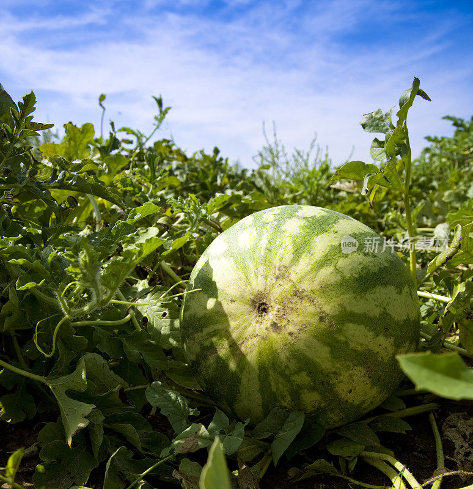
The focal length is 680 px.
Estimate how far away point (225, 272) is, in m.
0.713
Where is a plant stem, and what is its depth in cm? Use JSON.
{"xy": [410, 236], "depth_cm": 85.4}
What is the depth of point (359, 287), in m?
0.682
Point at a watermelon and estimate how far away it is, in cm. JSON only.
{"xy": [299, 316], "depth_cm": 67.2}
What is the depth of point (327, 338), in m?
0.666
